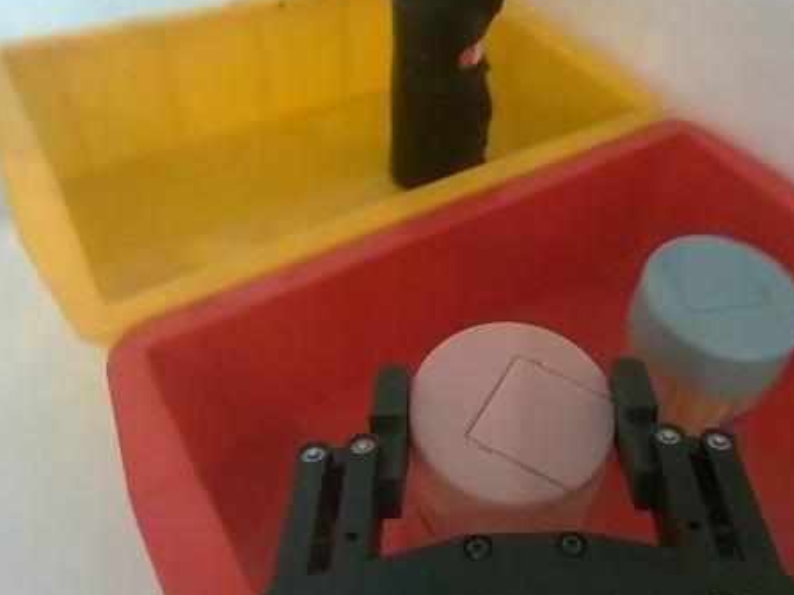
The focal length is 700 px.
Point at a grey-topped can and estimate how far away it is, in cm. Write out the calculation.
Pixel: (716, 315)
Opposite edges: (641, 276), (793, 352)
Size in pixels = sqrt((793 - 641)^2 + (352 - 276)^2) = 170 px
True size: about 4.6 cm
Depth = focal length * true size / size in pixels = 700 * 4.6 / 170 = 18.9 cm
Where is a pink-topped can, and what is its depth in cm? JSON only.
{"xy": [512, 421], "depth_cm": 16.2}
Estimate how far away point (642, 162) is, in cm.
28.6
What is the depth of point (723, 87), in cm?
29.1
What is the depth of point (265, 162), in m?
0.364
